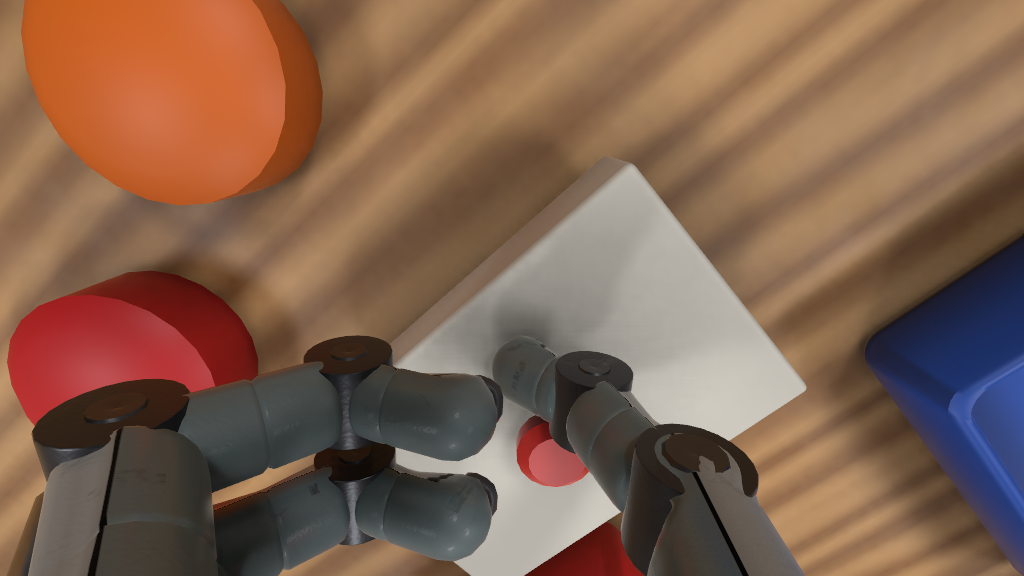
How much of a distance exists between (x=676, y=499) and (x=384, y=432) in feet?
0.161

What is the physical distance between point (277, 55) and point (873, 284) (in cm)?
22.6

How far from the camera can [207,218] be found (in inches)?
6.90

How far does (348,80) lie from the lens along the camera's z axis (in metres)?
0.159

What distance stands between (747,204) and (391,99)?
0.136m

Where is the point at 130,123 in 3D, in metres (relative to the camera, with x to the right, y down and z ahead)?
(-0.107, -0.046, 0.130)

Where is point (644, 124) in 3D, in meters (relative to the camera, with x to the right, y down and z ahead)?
(0.047, -0.058, 0.164)

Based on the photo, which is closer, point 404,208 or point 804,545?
point 404,208

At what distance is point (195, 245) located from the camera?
0.179 meters

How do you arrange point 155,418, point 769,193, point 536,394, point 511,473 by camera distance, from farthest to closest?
point 769,193 → point 511,473 → point 536,394 → point 155,418

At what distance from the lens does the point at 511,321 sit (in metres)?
0.132

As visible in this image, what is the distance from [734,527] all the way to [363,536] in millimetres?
69

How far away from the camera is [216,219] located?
0.175m

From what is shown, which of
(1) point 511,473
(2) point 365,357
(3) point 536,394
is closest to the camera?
(2) point 365,357

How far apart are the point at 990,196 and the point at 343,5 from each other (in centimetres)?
24.2

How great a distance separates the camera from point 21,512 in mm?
222

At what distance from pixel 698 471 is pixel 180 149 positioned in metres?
0.154

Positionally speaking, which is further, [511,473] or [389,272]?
[389,272]

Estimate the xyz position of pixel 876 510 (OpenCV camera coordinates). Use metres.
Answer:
(0.175, 0.107, 0.221)

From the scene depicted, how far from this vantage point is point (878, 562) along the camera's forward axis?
232 mm

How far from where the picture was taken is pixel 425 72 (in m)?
0.159

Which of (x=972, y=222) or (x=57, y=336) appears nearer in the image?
(x=57, y=336)

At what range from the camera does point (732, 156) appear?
0.550 feet
